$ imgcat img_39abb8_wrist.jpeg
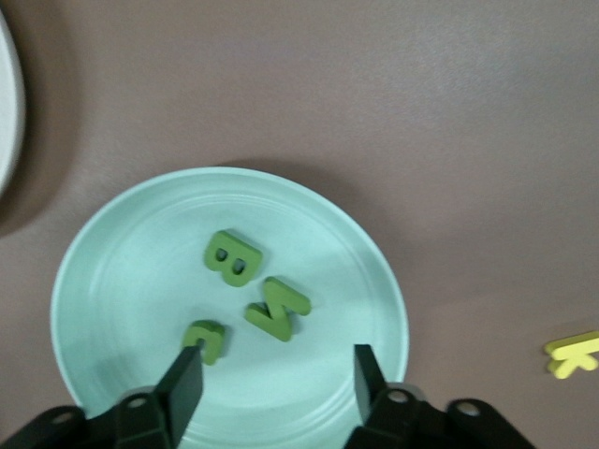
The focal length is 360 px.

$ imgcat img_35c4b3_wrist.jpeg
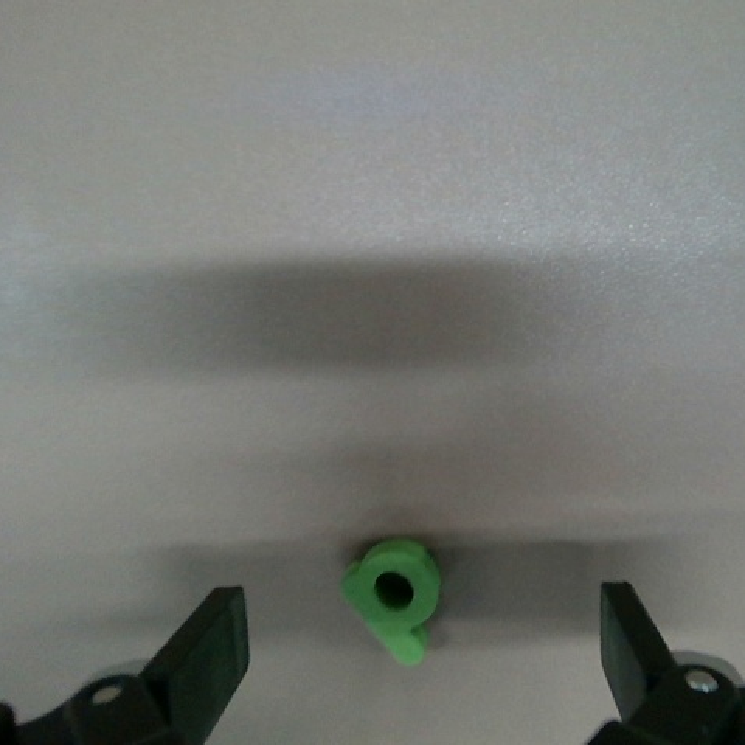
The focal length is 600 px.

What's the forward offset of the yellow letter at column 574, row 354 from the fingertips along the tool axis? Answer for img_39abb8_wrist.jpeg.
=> 48mm
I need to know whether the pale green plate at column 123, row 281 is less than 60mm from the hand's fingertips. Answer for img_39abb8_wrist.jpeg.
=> nope
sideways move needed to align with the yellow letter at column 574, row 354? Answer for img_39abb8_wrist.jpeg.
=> 175mm right
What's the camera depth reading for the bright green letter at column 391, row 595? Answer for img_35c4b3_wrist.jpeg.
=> 169mm
